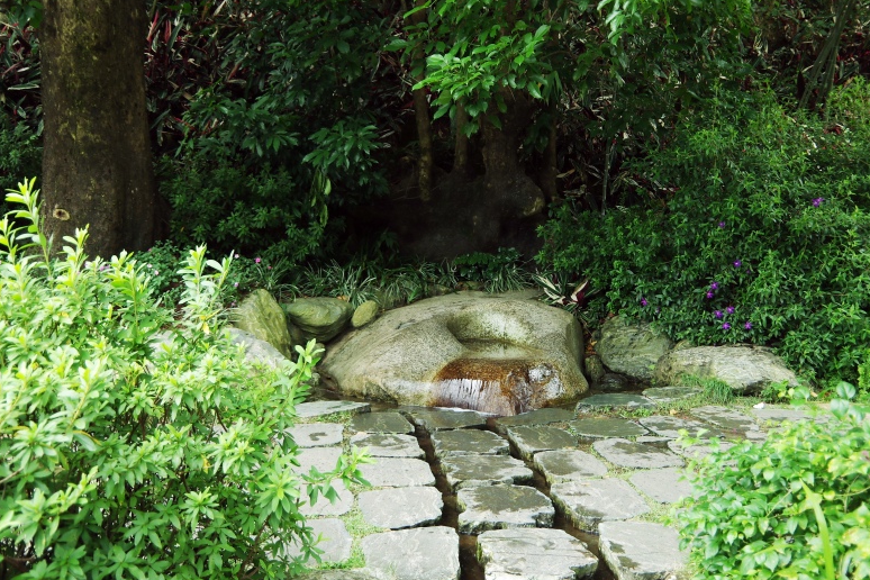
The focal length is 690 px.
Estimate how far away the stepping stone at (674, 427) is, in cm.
394.5
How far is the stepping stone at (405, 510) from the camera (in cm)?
278.7
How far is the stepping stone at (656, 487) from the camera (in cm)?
307.2
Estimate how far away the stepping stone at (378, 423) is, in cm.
399.8
